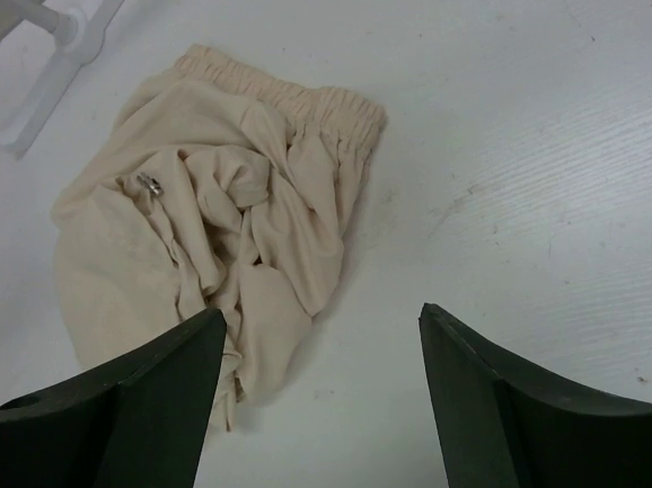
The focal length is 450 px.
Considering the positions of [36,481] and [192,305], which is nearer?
[36,481]

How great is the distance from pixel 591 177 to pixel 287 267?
0.223 meters

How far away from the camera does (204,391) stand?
12.7 centimetres

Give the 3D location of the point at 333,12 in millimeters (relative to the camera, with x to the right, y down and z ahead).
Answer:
(7, -206, 401)

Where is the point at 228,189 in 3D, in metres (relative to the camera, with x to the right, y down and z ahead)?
(-0.075, -0.041, 0.346)

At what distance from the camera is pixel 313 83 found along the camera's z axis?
1.327 ft

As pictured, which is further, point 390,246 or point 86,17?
point 86,17

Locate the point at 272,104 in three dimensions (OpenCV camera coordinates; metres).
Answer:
(-0.049, -0.129, 0.416)

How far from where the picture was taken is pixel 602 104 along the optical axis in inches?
11.60

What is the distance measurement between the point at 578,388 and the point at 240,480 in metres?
0.392

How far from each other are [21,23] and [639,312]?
2.657 feet

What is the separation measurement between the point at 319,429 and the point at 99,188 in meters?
0.269

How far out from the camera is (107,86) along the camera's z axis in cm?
53.9

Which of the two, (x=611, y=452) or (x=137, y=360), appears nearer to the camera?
(x=611, y=452)

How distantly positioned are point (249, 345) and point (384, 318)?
0.351ft

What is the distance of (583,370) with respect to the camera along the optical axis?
11.14 inches

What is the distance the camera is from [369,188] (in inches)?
14.50

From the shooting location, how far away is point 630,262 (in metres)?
0.278

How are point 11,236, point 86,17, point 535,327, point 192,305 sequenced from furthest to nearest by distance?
point 11,236, point 86,17, point 192,305, point 535,327

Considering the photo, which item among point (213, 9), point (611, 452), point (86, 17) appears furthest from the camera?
point (86, 17)

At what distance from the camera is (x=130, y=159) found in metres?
0.434

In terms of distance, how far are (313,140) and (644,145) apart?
22.9cm

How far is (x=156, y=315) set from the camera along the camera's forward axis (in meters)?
0.379
